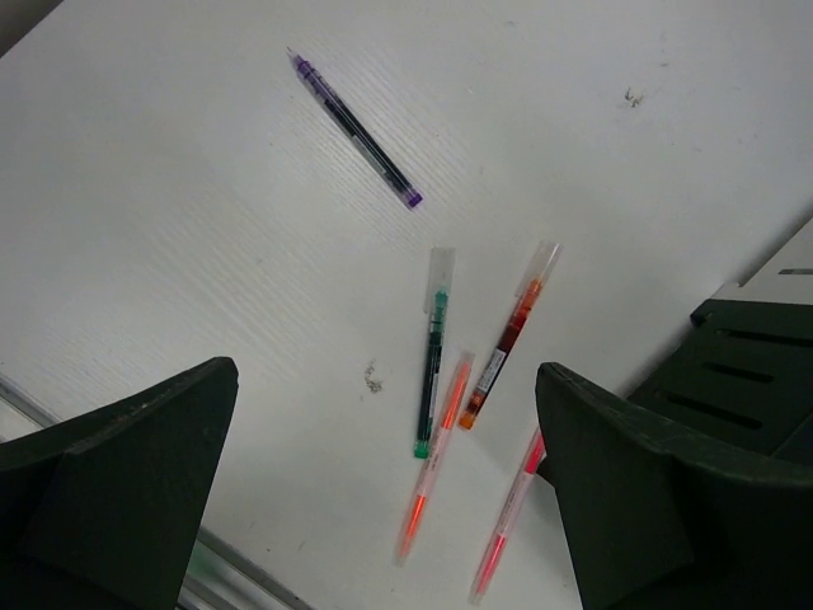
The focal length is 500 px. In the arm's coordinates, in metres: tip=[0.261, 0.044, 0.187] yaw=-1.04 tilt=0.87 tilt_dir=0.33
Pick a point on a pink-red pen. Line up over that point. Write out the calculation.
Pink-red pen: at (492, 553)
Where the gripper would land: (328, 329)
Gap right in the image: about 0.115 m
Gap up in the image: about -0.161 m
Image right, in the arm's axes = (cos(yaw), sin(yaw)) = (cos(-1.04), sin(-1.04)) = (0.506, -0.862)
Image up, in the arm's axes = (-sin(yaw), cos(yaw)) = (0.862, 0.506)
Move = gap right * image right + gap up * image up = 0.115 * (0.506, -0.862) + (-0.161) * (0.862, 0.506) = (-0.081, -0.181) m
Target = tip + move = (0.261, 0.044) + (-0.081, -0.181) = (0.180, -0.137) m
Length of the move = sqrt((-0.081)^2 + (-0.181)^2) = 0.198 m
Lined up before the move (within 0.02 m)? 0.198 >= 0.02, so no
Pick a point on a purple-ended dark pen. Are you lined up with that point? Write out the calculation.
Purple-ended dark pen: at (337, 108)
Where the gripper would land: (328, 329)
Gap right in the image: about 0.003 m
Gap up in the image: about 0.137 m
Image right, in the arm's axes = (cos(yaw), sin(yaw)) = (cos(-1.04), sin(-1.04)) = (0.506, -0.862)
Image up, in the arm's axes = (-sin(yaw), cos(yaw)) = (0.862, 0.506)
Move = gap right * image right + gap up * image up = 0.003 * (0.506, -0.862) + 0.137 * (0.862, 0.506) = (0.120, 0.067) m
Target = tip + move = (0.261, 0.044) + (0.120, 0.067) = (0.381, 0.111) m
Length of the move = sqrt(0.120^2 + 0.067^2) = 0.137 m
Lined up (within 0.02 m)? 0.137 >= 0.02, so no
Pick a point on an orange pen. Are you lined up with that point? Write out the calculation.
Orange pen: at (455, 390)
Where the gripper would land: (328, 329)
Gap right in the image: about 0.083 m
Gap up in the image: about -0.042 m
Image right, in the arm's axes = (cos(yaw), sin(yaw)) = (cos(-1.04), sin(-1.04)) = (0.506, -0.862)
Image up, in the arm's axes = (-sin(yaw), cos(yaw)) = (0.862, 0.506)
Move = gap right * image right + gap up * image up = 0.083 * (0.506, -0.862) + (-0.042) * (0.862, 0.506) = (0.006, -0.093) m
Target = tip + move = (0.261, 0.044) + (0.006, -0.093) = (0.267, -0.049) m
Length of the move = sqrt(0.006^2 + (-0.093)^2) = 0.093 m
Lined up (within 0.02 m)? 0.093 >= 0.02, so no
